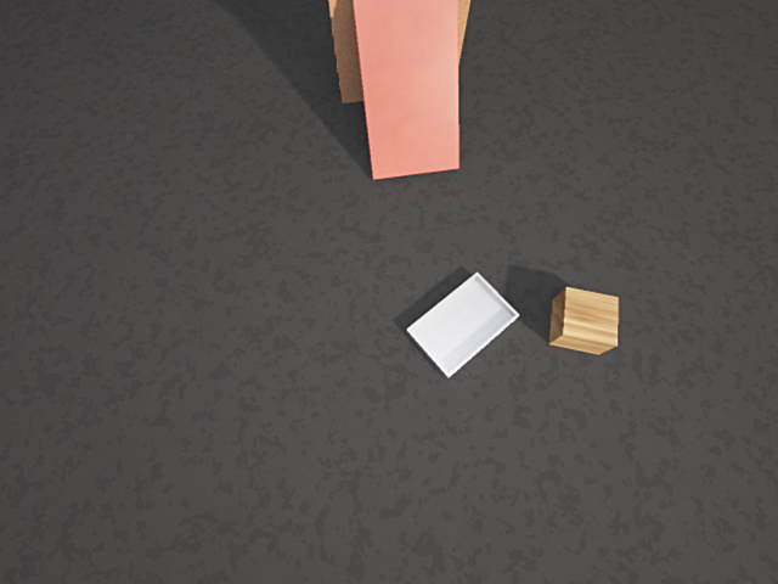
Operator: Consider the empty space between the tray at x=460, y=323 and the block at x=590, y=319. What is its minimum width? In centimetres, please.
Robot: Roughly 3.1 centimetres
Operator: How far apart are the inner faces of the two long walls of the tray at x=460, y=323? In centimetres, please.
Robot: Roughly 4.9 centimetres
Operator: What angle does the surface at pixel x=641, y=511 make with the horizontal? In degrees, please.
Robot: Roughly 0°
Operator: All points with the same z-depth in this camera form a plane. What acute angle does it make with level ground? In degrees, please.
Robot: Roughly 21°
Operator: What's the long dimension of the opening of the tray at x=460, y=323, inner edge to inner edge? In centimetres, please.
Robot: Roughly 8.0 centimetres
